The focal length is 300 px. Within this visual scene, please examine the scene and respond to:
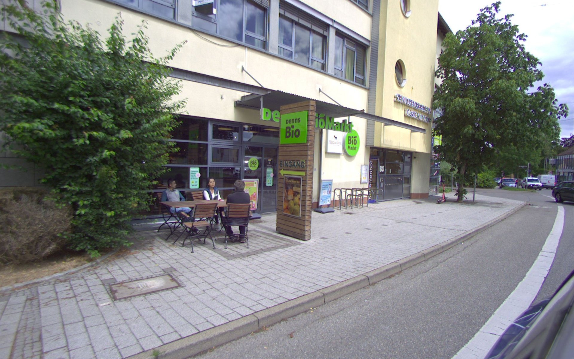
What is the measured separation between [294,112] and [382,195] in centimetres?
1011

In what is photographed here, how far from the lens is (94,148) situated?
456 centimetres

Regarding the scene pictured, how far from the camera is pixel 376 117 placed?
11.7 metres

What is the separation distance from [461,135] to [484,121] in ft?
7.33

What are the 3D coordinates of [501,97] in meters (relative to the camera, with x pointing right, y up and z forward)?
(11.28, 3.89, 15.33)

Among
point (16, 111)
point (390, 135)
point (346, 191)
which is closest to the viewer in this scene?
point (16, 111)

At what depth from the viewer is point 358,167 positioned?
44.2 ft

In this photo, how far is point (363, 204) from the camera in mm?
13272

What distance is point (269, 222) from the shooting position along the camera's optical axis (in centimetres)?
849

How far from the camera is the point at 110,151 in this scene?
4672 millimetres

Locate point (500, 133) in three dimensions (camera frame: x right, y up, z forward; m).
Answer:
(10.84, 2.03, 14.82)

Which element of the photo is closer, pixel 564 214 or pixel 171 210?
pixel 171 210

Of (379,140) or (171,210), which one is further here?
(379,140)

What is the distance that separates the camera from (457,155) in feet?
56.7

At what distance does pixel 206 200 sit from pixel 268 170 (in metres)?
3.75

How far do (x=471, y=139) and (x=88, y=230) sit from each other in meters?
18.9

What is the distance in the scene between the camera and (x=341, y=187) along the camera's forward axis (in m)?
12.6

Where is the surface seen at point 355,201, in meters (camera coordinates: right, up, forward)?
(3.23, -1.08, 13.33)

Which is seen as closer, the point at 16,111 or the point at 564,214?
the point at 16,111

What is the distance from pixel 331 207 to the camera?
11053 mm

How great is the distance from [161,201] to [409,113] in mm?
12586

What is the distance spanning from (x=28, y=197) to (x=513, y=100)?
2048 centimetres

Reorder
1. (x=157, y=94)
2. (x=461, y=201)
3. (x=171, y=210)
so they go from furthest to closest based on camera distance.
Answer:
(x=461, y=201), (x=171, y=210), (x=157, y=94)
